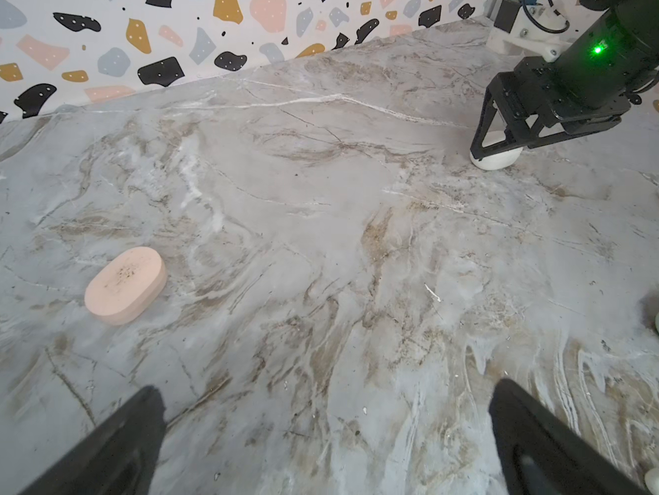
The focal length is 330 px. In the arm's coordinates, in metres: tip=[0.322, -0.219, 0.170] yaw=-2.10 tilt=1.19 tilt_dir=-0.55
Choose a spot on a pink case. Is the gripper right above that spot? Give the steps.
Pink case: pixel (125, 284)
Where the gripper would land: (305, 476)
Offset right in the image ≈ -0.141 m
Offset up in the image ≈ 0.107 m
Image right, in the arm's axes = (cos(yaw), sin(yaw)) = (cos(-2.10), sin(-2.10)) = (-0.505, -0.863)
Image up, in the arm's axes = (-sin(yaw), cos(yaw)) = (0.863, -0.505)
Move = offset right · image right + offset up · image up = -0.141 · (-0.505, -0.863) + 0.107 · (0.863, -0.505) = (0.164, 0.068) m
New position = tip + move = (0.322, -0.219) + (0.164, 0.068) = (0.486, -0.151) m
Length of the move = √(0.164² + 0.068²) = 0.178 m
Lined up (within 0.02 m)? 0.178 ≥ 0.02, so no
